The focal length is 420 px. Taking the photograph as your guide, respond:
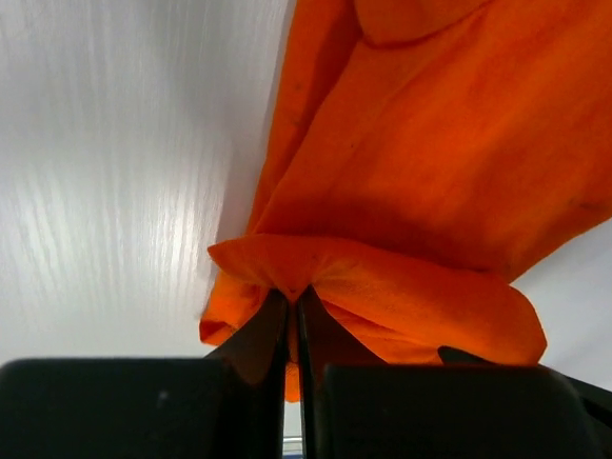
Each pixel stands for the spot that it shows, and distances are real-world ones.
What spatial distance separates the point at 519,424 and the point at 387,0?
91 millimetres

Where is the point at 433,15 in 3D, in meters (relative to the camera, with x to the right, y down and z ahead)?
(0.029, -0.049, 0.095)

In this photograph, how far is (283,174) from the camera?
13.4 cm

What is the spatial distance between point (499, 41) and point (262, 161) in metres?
0.077

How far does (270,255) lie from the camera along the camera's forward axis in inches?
5.08

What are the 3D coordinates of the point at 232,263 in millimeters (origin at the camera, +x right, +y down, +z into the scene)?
(-24, 11, 132)

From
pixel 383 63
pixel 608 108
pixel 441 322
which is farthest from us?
pixel 441 322

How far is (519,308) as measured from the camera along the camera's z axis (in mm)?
168

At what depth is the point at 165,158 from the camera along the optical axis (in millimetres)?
133

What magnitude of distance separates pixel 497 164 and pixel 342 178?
0.174 feet

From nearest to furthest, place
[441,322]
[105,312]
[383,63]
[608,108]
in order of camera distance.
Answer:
[383,63], [608,108], [441,322], [105,312]

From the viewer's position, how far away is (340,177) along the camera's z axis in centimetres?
13.4

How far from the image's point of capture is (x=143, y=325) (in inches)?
8.21

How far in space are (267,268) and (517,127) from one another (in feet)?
0.295

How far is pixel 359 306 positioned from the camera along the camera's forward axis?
5.96 inches

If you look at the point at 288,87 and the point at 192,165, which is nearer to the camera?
the point at 288,87

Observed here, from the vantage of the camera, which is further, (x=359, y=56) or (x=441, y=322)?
(x=441, y=322)

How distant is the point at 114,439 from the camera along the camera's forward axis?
30mm

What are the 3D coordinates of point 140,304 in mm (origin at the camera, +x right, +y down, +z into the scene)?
(-79, 36, 194)

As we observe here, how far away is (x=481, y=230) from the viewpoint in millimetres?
159

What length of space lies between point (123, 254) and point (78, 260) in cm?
1.9

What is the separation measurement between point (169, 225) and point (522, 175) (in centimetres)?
12.9
